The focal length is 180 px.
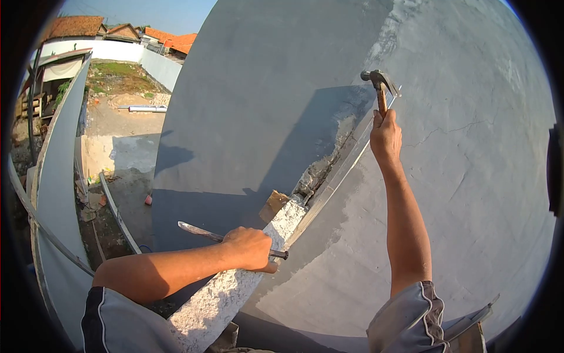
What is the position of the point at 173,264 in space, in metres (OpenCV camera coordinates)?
(-0.174, 0.147, 0.213)

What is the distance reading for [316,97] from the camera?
590mm

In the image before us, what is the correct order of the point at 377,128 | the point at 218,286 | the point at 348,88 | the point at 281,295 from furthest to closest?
1. the point at 281,295
2. the point at 348,88
3. the point at 377,128
4. the point at 218,286

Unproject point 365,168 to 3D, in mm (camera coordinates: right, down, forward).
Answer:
(270, -7, 570)

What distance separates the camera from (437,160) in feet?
1.487

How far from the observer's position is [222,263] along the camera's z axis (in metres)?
0.269

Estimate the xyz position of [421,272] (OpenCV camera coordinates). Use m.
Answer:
(0.241, 0.180, 0.213)

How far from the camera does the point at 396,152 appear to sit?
346mm

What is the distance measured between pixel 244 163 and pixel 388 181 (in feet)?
1.890

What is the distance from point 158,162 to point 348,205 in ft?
3.851

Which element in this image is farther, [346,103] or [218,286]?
[346,103]

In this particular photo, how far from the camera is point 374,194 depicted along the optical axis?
572mm

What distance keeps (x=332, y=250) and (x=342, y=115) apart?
0.518m

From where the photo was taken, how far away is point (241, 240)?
1.074 ft

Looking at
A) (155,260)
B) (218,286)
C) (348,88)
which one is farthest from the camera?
(348,88)

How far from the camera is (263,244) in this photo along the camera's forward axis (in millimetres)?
353

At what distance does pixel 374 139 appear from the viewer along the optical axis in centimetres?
36.5

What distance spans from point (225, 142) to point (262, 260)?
1.891 feet

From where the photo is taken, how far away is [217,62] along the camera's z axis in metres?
0.694

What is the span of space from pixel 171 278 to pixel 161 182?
1.066 metres

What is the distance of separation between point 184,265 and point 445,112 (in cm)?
81.2
